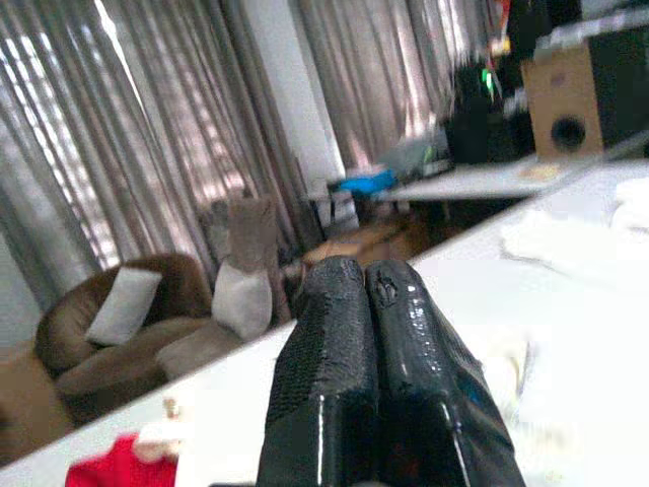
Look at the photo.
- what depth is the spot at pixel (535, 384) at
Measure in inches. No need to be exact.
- Estimated at 17 in.
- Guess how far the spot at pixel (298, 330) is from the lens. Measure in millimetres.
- The spot at pixel (298, 330) sits about 69 mm away.
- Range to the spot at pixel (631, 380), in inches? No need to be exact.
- Its depth is about 16 in.
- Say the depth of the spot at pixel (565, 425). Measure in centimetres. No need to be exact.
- It's 37 cm away.
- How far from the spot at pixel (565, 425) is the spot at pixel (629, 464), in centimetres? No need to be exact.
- I get 5 cm.
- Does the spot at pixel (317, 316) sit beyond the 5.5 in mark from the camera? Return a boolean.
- false
